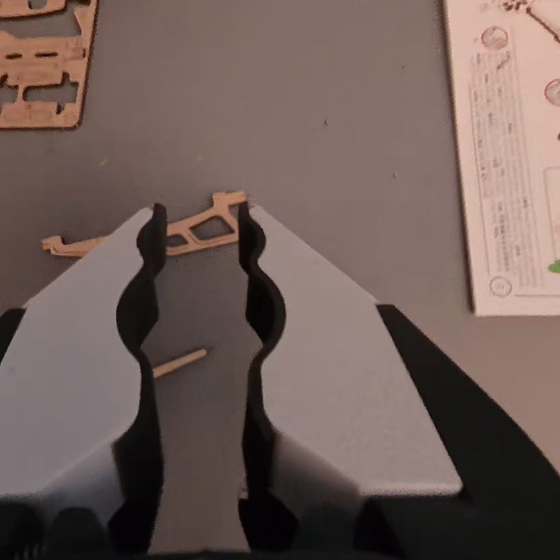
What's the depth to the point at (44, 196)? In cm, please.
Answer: It's roughly 18.3 centimeters from the lens.
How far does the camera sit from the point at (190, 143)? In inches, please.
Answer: Around 7.2 inches.
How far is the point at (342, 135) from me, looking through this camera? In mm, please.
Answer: Around 181 millimeters.
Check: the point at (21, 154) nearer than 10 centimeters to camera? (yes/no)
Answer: No.
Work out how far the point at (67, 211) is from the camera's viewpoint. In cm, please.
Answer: Its depth is about 18.1 centimeters.
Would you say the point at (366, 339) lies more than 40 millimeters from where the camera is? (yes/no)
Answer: Yes.
